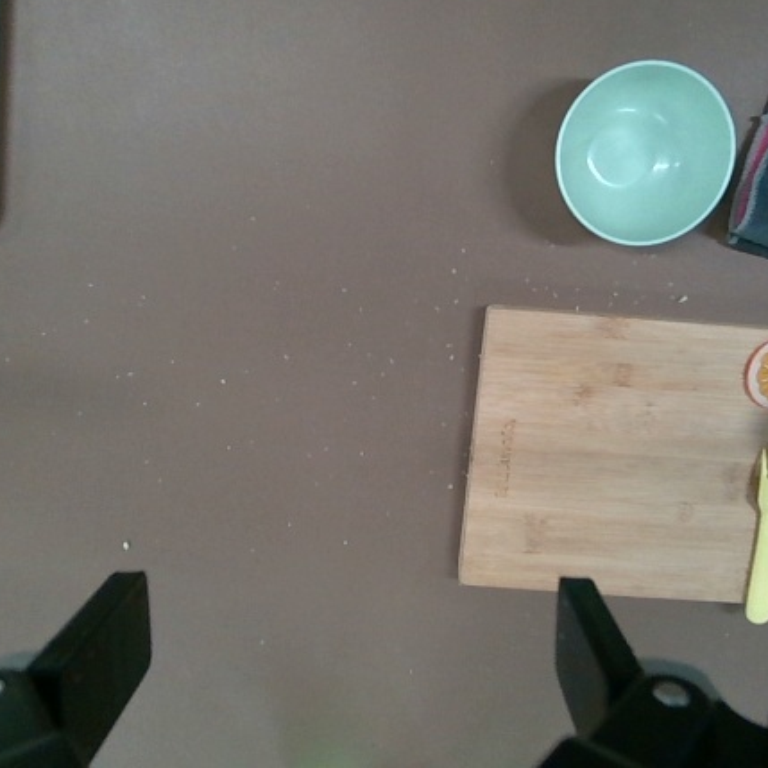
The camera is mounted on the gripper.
> fingers to the blue bowl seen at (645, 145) how far
[a] 88 millimeters [b] 425 millimeters [c] 194 millimeters
[b] 425 millimeters
